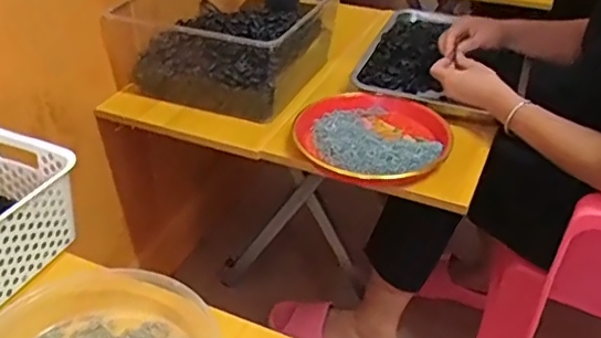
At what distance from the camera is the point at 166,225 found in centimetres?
133.4

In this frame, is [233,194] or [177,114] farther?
[233,194]

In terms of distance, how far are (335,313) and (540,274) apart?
0.384 m

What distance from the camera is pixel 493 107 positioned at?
93.5cm

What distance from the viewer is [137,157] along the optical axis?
4.087 feet

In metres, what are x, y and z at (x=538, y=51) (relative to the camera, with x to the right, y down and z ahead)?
(0.407, -0.202, 1.094)

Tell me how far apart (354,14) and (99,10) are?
589 millimetres

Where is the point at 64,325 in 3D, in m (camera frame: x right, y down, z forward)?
(-0.241, 0.160, 0.640)

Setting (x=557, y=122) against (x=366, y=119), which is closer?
(x=557, y=122)

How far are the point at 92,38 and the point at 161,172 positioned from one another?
0.375 meters

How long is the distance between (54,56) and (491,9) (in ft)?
3.573

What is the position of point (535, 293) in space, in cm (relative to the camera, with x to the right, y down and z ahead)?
(35.9, 19.0, 98.5)

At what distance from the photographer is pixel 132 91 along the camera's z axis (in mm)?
1069

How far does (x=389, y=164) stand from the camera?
86.5cm

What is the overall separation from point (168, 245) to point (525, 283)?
732 millimetres

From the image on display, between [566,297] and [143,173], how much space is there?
2.622 ft

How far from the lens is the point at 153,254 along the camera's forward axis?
1359mm

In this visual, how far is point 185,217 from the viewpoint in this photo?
1.329 m

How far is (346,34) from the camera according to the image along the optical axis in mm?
1386

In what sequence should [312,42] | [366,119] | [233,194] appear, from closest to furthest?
[366,119] → [312,42] → [233,194]

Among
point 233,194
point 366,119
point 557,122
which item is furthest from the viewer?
point 233,194

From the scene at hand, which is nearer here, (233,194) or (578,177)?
(578,177)

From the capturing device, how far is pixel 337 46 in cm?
142.7
